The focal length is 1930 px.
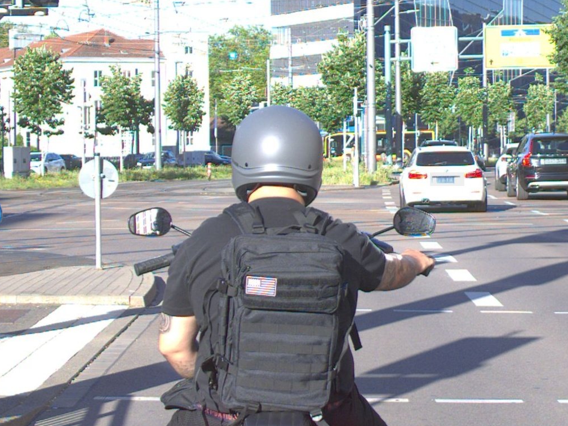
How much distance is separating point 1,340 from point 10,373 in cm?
180

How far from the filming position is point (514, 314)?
17.0 meters

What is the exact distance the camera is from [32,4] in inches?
541

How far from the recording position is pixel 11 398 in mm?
11244

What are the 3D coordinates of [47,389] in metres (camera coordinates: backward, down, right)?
(-11.66, 1.05, -1.42)

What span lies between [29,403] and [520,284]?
993cm

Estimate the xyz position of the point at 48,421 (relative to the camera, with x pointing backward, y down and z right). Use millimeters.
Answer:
(-10454, 1114, -1266)

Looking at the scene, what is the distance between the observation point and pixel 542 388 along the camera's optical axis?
12.0 meters

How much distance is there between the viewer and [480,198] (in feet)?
132

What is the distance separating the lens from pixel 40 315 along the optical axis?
16396 mm

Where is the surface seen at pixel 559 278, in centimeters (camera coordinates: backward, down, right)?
(-2094, 71, 300)

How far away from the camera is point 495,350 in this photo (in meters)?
14.1

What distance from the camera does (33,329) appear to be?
15293mm

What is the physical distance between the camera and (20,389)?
1160 cm
